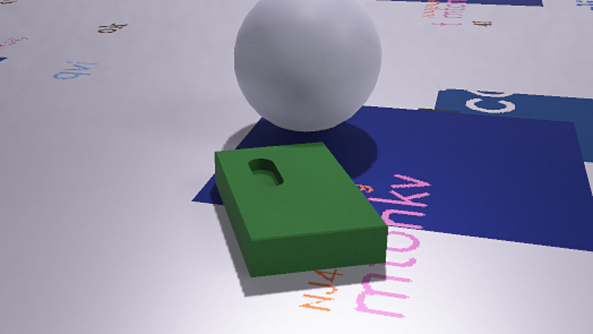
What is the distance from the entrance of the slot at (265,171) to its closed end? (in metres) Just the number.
0.005
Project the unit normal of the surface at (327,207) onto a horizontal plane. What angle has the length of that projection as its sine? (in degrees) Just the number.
0
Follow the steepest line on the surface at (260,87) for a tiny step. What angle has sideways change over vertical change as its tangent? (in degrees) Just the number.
12
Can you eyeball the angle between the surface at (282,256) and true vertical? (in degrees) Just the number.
0
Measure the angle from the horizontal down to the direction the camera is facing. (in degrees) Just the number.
24
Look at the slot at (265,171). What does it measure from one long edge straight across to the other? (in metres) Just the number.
0.010
